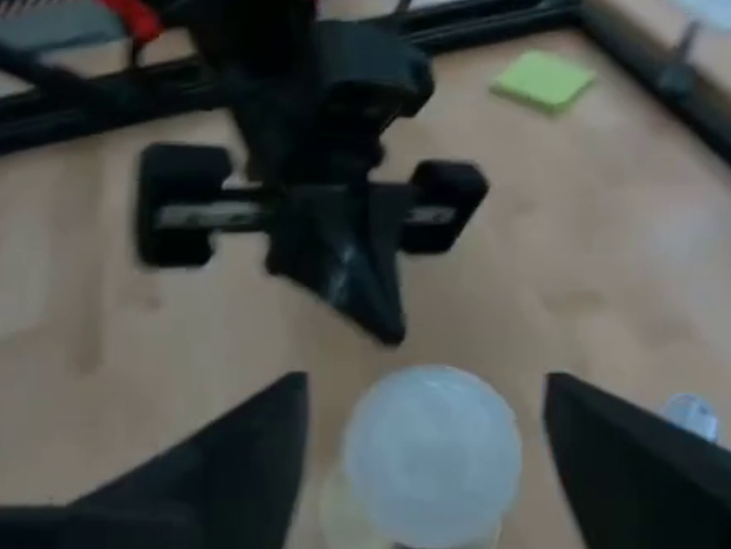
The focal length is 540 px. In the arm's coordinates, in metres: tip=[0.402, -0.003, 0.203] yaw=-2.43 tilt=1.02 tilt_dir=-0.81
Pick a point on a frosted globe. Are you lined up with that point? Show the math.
Frosted globe: pixel (431, 460)
Where the gripper would land if lowered straight down: (430, 505)
Gap right in the picture ≈ 0.002 m
Gap up in the picture ≈ 0.013 m
Picture right, in the arm's axes = (cos(yaw), sin(yaw)) = (cos(-2.43), sin(-2.43)) = (-0.757, -0.653)
Picture up, in the arm's axes = (-sin(yaw), cos(yaw)) = (0.653, -0.757)
Move = gap right * picture right + gap up * picture up = 0.002 * (-0.757, -0.653) + 0.013 * (0.653, -0.757) = (0.007, -0.011) m
Goal = tip + move = (0.402, -0.003) + (0.007, -0.011) = (0.409, -0.014) m
Length of the move = sqrt(0.007^2 + (-0.011)^2) = 0.013 m
Lined up (within 0.02 m)? 0.013 < 0.02, so yes
